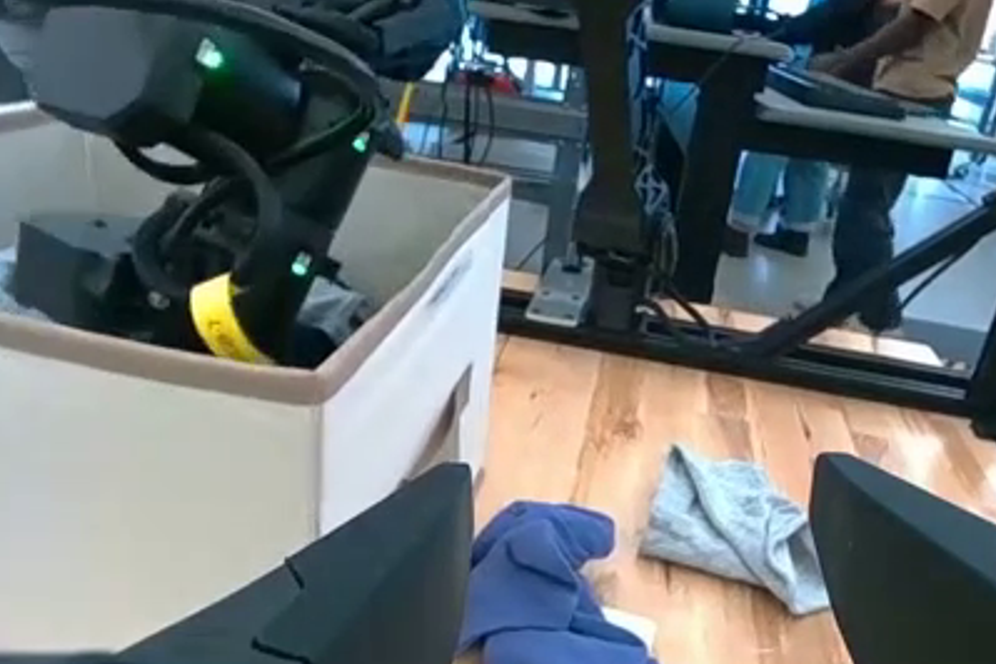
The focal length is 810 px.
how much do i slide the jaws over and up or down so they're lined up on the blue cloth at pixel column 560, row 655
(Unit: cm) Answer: left: 2 cm / down: 22 cm
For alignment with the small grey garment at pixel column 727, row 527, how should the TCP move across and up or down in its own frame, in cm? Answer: right: 8 cm / down: 22 cm
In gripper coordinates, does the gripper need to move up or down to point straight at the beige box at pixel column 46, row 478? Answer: down
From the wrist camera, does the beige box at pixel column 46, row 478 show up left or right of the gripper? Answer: left
